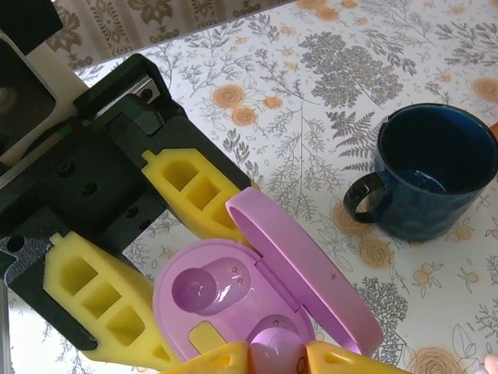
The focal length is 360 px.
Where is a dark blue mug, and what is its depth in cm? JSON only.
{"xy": [437, 159], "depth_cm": 32.5}
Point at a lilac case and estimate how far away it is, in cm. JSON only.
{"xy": [219, 286], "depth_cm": 11.7}
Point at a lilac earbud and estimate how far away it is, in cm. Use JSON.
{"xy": [276, 351], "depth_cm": 8.6}
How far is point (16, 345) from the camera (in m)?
0.302
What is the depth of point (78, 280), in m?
0.121
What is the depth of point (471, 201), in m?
0.265
